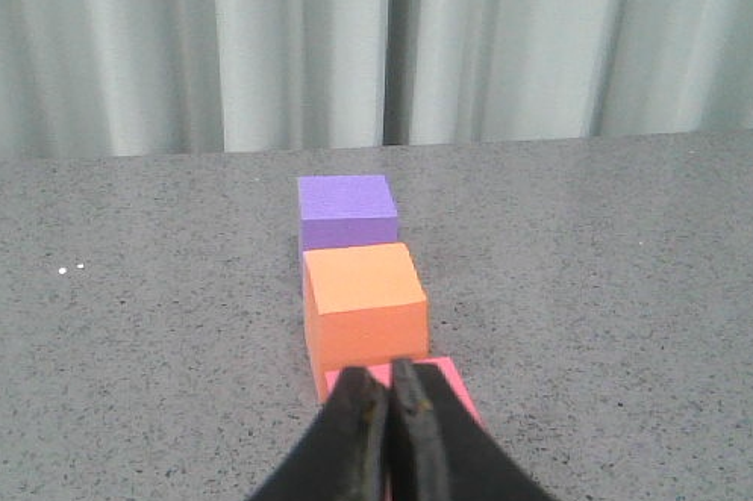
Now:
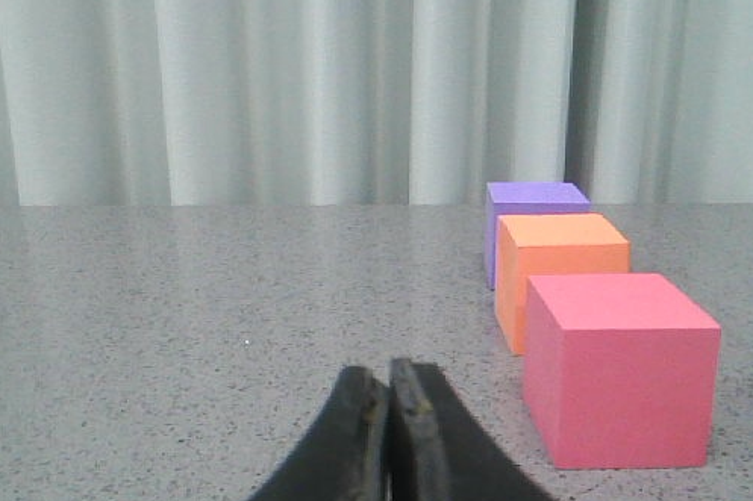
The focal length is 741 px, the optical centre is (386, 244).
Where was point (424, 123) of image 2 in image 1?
[235, 64]
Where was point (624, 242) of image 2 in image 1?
[422, 298]
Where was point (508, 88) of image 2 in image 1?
[324, 23]
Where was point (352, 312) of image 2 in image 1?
[158, 344]
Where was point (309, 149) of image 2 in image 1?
[105, 91]
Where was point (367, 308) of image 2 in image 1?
[174, 334]
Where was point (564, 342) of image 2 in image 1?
hidden
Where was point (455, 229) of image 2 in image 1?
[271, 192]
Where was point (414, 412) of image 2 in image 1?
on the gripper
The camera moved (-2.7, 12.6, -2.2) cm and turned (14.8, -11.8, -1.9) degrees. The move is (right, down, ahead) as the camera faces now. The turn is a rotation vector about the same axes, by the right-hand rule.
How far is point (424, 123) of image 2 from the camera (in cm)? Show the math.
Same point in image 1: (235, 64)
Lens distortion: small
With the camera's turn undone = (235, 64) rotated by (-14.8, 11.8, 1.9) degrees = (395, 259)
Disparity in y = 259 − 123 = 136 px
Pixels from centre = 259 − 244 = 15 px
Depth = (focal length × move down − pixels from centre × move ahead) ÷ disparity = (741 × 12.6 − 15 × (-2.2)) ÷ 136 = (9336.6 − (-33)) ÷ 136 = 9369.6 ÷ 136 = 68.9 cm
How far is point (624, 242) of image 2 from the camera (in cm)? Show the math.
Same point in image 1: (422, 298)
Lens distortion: small
With the camera's turn undone = (422, 298) rotated by (-14.8, 11.8, 1.9) degrees = (581, 509)
Disparity in y = 509 − 242 = 267 px
Pixels from centre = 509 − 244 = 265 px
Depth = (focal length × move down − pixels from centre × move ahead) ÷ disparity = (741 × 12.6 − 265 × (-2.2)) ÷ 267 = (9336.6 − (-583)) ÷ 267 = 9919.6 ÷ 267 = 37.2 cm
